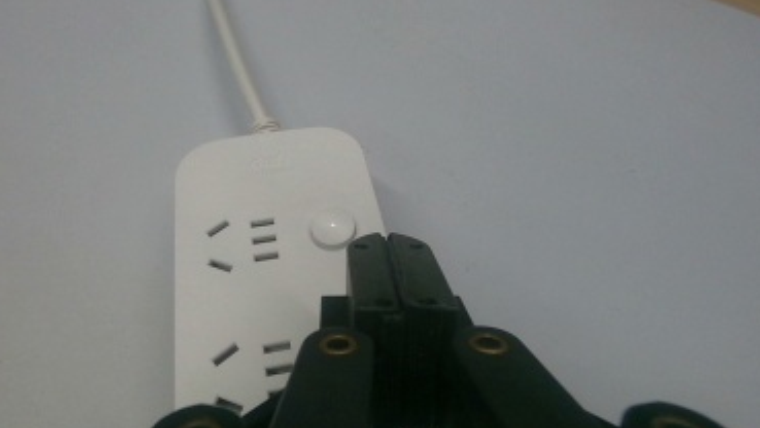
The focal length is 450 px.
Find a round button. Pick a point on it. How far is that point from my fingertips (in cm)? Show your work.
Where the fingertips would meet: at (370, 268), depth ≈ 11.2 cm
Round button: at (334, 225), depth ≈ 14.1 cm
Forward = object depth − fingertip depth = 14.1 − 11.2 = 2.9 cm
Right of the fingertips ≈ -0.9 cm
Down from the fingertips ≈ -1.2 cm
Straight-line distance = √(forward² + right² + down²) = √(2.9² + (-0.9)² + (-1.2)²) = 3.3 cm
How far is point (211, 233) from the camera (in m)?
0.141
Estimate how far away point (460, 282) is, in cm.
16.9
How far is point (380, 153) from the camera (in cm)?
20.0
